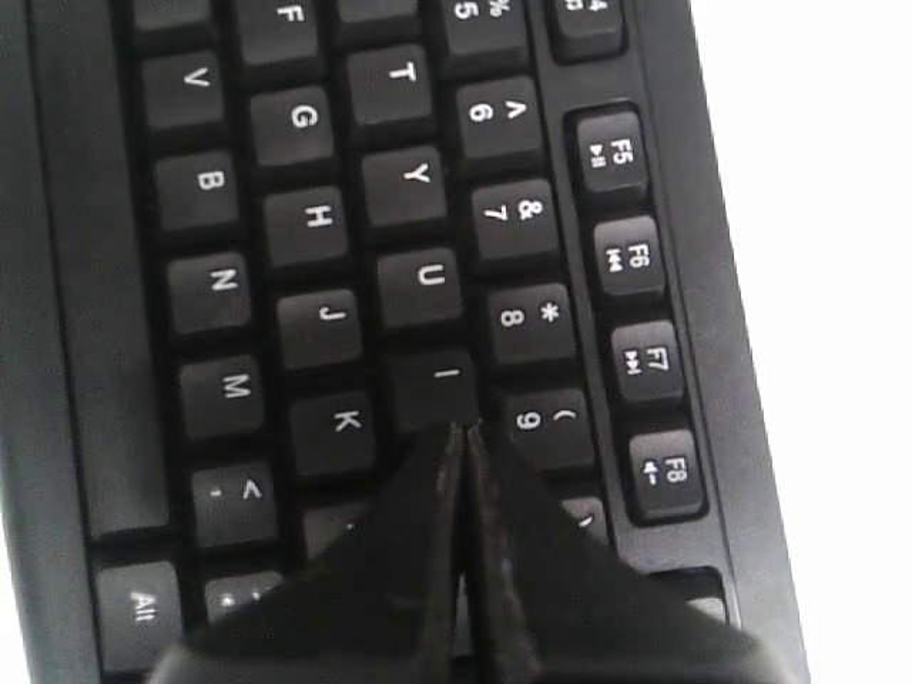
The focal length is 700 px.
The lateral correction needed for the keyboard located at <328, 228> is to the left.
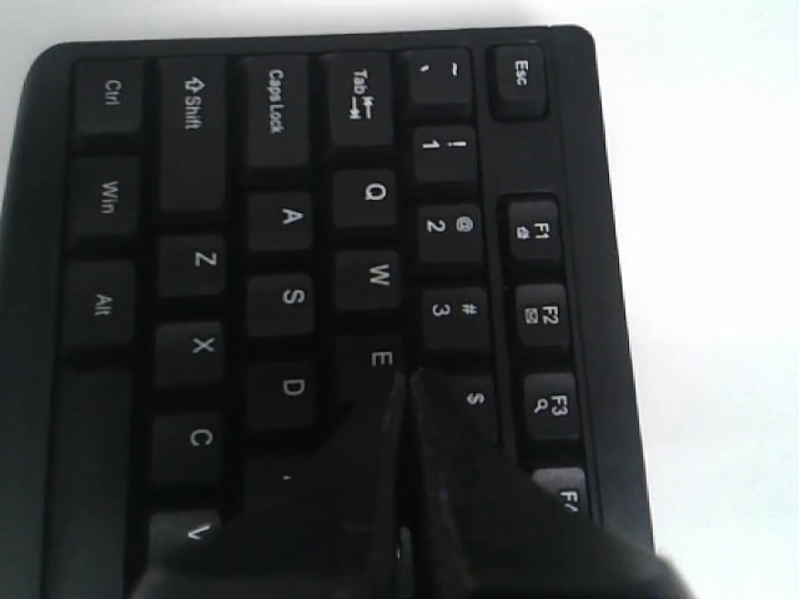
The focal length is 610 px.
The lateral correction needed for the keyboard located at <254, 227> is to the left.
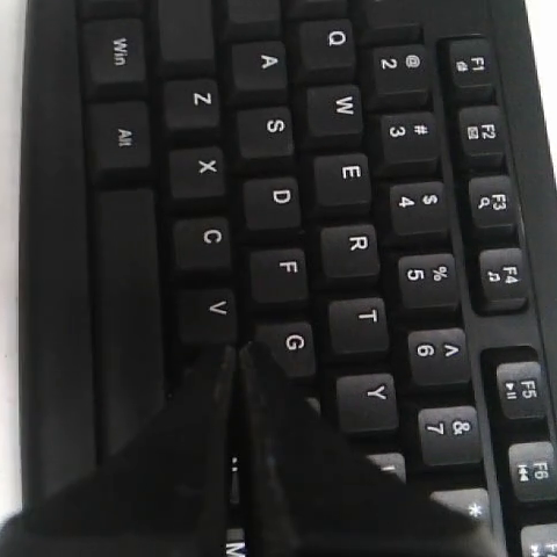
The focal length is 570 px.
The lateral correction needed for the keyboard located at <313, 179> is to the right.
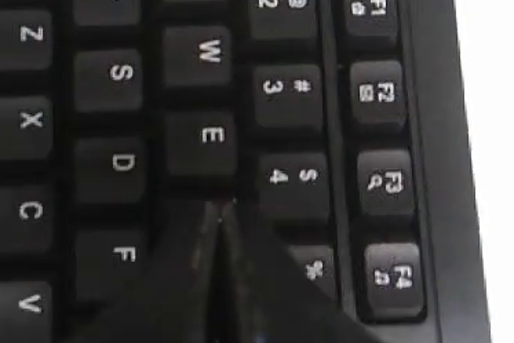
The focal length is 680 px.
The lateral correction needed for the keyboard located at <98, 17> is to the left.
